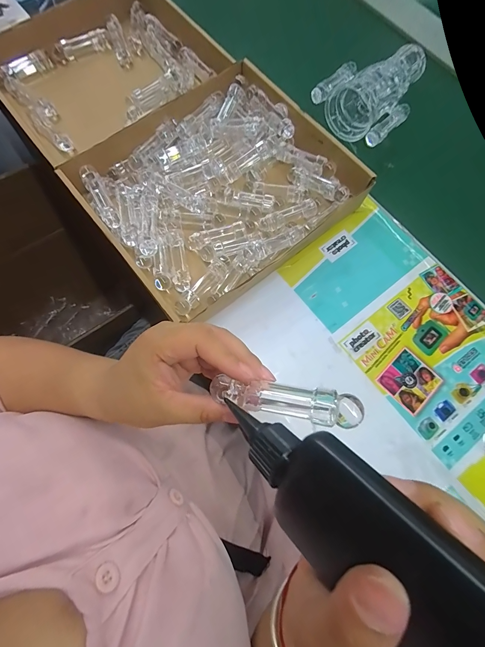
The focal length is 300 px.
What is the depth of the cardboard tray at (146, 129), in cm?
41.5
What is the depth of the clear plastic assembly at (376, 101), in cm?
46.9
